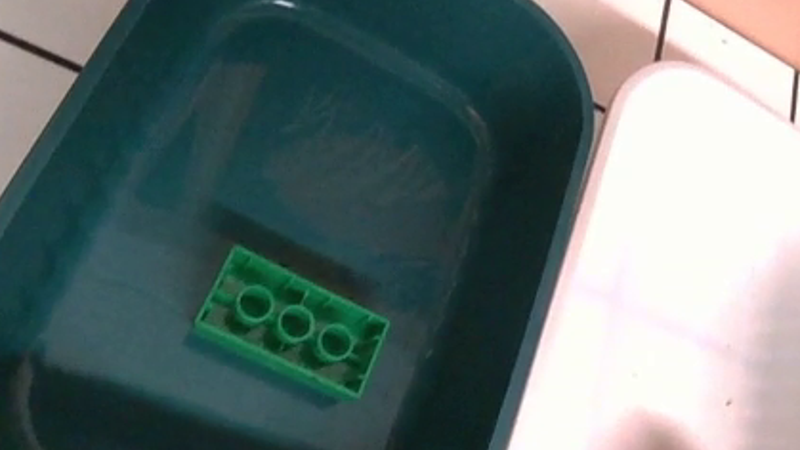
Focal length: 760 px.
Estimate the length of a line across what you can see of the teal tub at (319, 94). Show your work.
True size: about 16.4 cm
Edges: (35, 146), (525, 373)
Size in pixels = sqrt((525 - 35)^2 + (373 - 146)^2) = 540 px
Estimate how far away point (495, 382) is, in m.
0.259
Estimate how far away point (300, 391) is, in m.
0.286
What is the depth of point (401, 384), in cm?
30.3
